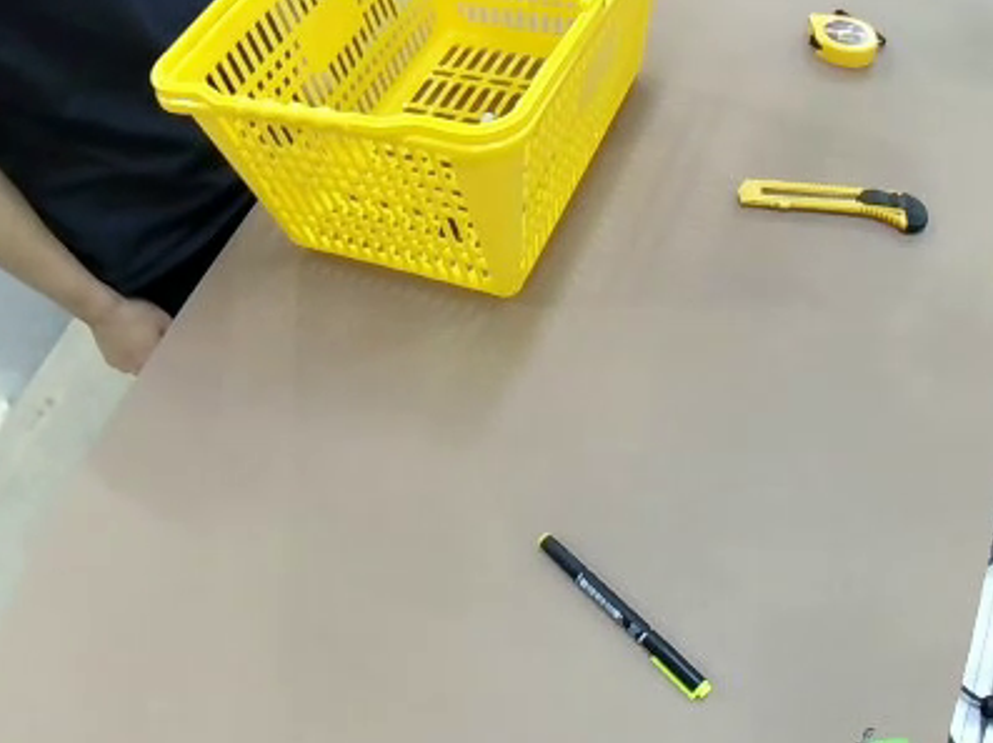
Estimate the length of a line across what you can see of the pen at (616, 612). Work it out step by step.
Physical span ≈ 13.3 cm
Edges: (540, 541), (706, 696)
Span in pixels = sqrt((706 - 540)^2 + (696 - 541)^2) = 227 px
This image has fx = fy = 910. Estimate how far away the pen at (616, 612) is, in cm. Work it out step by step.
Distance from the camera = focal length * physical span / span in pixels = 910 * 13.3 / 227 = 53.3 cm
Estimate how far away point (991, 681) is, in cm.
62.2
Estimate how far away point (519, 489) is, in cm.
55.9
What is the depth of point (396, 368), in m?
0.60
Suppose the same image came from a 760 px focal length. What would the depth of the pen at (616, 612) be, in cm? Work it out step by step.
Distance from the camera = focal length * physical span / span in pixels = 760 * 13.3 / 227 = 44.5 cm
